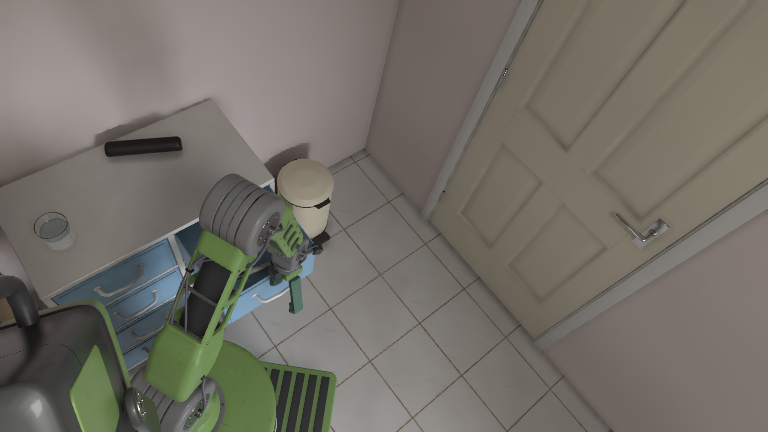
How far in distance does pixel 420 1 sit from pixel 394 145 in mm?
810

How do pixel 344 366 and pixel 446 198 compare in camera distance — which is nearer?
pixel 344 366

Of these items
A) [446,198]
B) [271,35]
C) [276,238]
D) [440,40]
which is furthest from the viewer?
[446,198]

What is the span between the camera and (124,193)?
5.130 feet

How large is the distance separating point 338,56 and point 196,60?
0.64 m

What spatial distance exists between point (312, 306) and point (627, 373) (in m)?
1.36

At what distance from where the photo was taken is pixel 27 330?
40.3 cm

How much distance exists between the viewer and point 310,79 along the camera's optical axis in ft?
6.88

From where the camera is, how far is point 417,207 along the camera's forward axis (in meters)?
2.77

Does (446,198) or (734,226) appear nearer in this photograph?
(734,226)

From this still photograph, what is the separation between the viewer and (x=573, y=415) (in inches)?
93.33

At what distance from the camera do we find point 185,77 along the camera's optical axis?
166.0 centimetres

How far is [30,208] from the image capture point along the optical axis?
1.49 metres

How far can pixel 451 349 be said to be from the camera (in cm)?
242.3

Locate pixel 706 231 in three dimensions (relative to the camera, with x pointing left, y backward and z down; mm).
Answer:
(-930, -1505, 45)

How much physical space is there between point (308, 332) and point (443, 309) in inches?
25.70

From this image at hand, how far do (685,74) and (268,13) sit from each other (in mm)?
1235

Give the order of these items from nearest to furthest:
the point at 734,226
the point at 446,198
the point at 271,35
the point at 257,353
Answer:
1. the point at 734,226
2. the point at 271,35
3. the point at 257,353
4. the point at 446,198

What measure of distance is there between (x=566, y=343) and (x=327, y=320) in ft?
3.53

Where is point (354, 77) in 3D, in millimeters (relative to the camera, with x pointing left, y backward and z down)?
(130, -2296, -609)

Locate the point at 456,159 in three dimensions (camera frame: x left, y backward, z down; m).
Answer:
(-0.317, -2.279, -0.247)

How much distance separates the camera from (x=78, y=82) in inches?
56.05

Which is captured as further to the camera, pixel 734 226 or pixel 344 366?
pixel 344 366
